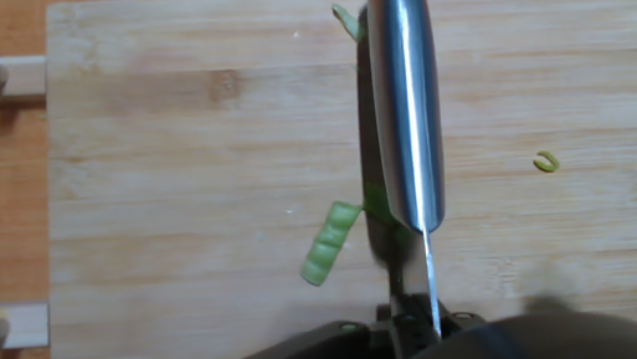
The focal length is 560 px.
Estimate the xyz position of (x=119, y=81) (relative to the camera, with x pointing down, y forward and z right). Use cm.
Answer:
(-4.6, 26.3, -9.3)

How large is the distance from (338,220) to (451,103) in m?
0.08

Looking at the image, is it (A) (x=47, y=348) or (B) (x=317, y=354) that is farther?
(A) (x=47, y=348)

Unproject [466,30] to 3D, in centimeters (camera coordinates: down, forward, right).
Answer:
(-7.1, 26.9, 7.1)

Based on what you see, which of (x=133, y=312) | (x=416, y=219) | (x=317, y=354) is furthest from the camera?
(x=133, y=312)

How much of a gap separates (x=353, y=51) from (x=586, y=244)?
0.463ft

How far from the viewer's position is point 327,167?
0.861ft

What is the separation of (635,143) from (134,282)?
24.2 cm

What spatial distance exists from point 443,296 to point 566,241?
0.06m

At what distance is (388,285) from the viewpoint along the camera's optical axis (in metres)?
0.26

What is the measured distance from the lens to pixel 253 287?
25.6 cm

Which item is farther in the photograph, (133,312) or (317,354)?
(133,312)

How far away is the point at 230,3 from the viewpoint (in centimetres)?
26.8

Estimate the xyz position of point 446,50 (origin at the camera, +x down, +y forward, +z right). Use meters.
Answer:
(-0.062, 0.268, 0.061)

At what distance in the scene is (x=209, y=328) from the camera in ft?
0.83

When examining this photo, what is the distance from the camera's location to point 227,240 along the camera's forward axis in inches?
10.16

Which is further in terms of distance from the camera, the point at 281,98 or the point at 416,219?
the point at 281,98

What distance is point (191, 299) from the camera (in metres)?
0.26

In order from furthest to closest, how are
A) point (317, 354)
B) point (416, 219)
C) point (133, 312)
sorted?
point (133, 312), point (416, 219), point (317, 354)

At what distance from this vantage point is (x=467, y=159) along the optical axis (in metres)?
0.26

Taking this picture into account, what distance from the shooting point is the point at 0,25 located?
0.930 feet

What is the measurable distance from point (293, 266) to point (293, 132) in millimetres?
62
